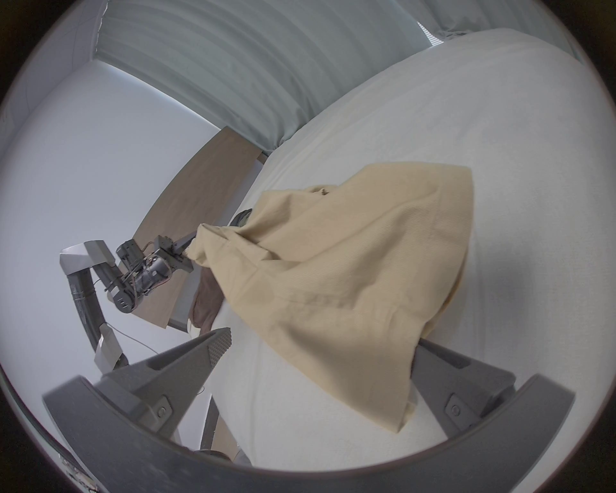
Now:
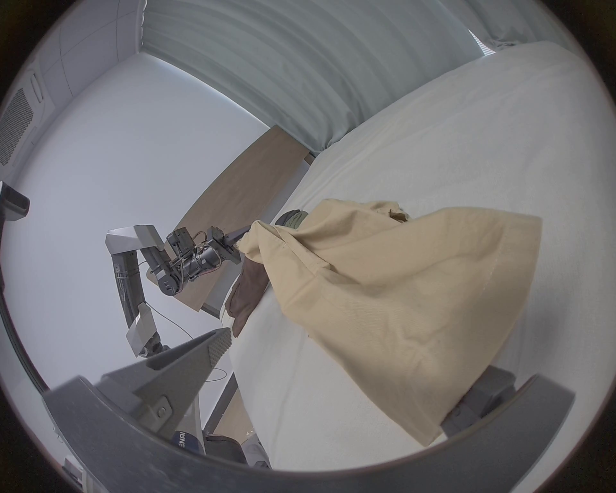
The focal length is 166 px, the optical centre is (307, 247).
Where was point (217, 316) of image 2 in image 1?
[184, 330]
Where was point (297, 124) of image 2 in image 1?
[248, 124]
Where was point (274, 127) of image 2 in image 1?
[225, 128]
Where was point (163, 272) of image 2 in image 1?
[116, 288]
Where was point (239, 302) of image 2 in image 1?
[201, 311]
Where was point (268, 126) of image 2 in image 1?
[218, 128]
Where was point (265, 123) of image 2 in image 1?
[216, 125]
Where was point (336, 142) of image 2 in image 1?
[287, 139]
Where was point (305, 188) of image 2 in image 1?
[258, 188]
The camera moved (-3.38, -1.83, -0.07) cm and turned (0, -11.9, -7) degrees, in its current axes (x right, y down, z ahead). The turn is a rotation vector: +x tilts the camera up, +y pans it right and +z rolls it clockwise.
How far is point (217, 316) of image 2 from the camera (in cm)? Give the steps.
In image 1: (184, 330)
Lens distortion: too large to triangulate
Estimated depth ≈ 88.6 cm
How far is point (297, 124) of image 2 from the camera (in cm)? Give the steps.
In image 1: (248, 124)
Lens distortion: too large to triangulate
Estimated depth ≈ 117.4 cm
